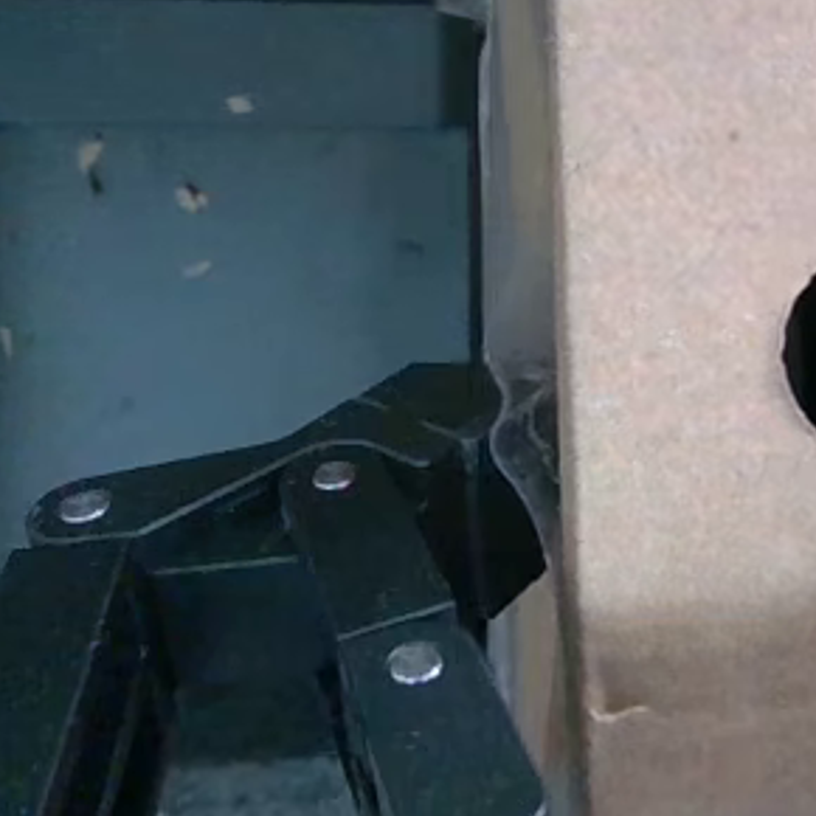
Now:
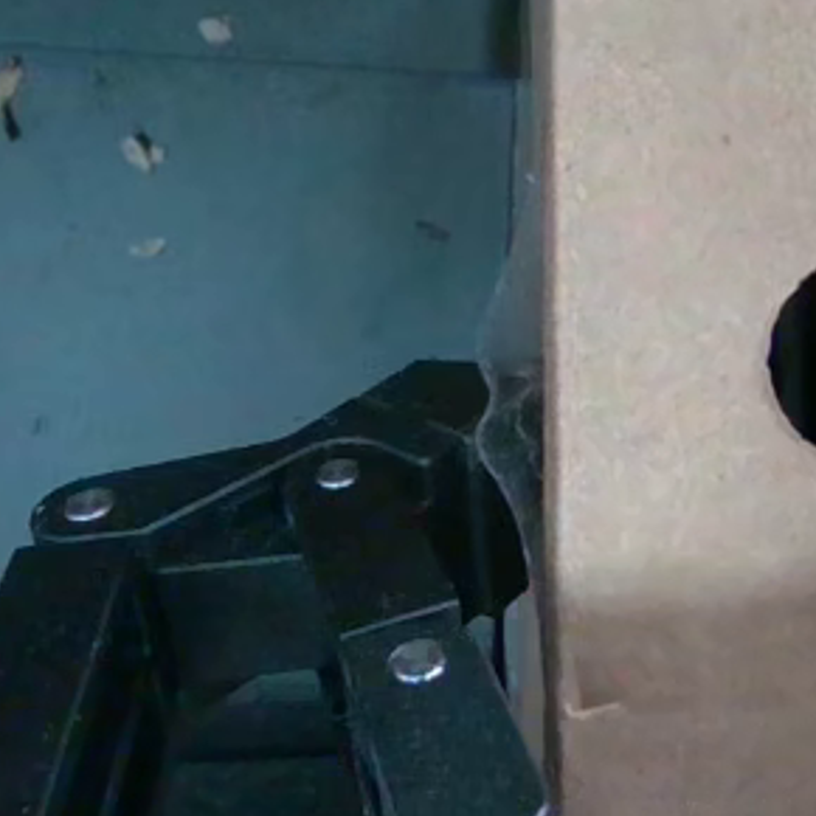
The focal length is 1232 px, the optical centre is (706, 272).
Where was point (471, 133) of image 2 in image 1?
[434, 172]
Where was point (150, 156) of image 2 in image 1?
[197, 201]
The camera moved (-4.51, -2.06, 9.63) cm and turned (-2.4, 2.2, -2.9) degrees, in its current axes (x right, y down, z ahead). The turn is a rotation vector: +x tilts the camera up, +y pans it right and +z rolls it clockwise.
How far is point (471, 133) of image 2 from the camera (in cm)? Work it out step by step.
In image 1: (434, 172)
Lens distortion: small
Corrected for the turn = (434, 172) rotated by (2.4, -2.2, 2.9) degrees = (389, 104)
Disparity in x = 389 - 471 = -82 px
Pixels from centre = 389 - 706 = -317 px
Depth = (focal length * move right - pixels from centre * move ahead) / disparity = (1232 * (-4.51) - (-317) * 9.63) / (-82) = (-5556.32 - (-3052.71)) / (-82) = -2503.61 / (-82) = 30.5 cm
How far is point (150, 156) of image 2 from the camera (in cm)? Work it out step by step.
In image 1: (197, 201)
Lens distortion: small
Corrected for the turn = (197, 201) rotated by (2.4, -2.2, 2.9) degrees = (144, 120)
Disparity in y = 120 - 156 = -36 px
Pixels from centre = 120 - 272 = -152 px
Depth = (focal length * move down - pixels from centre * move ahead) / disparity = (1232 * (-2.06) - (-152) * 9.63) / (-36) = (-2537.92 - (-1463.76)) / (-36) = -1074.16 / (-36) = 29.8 cm
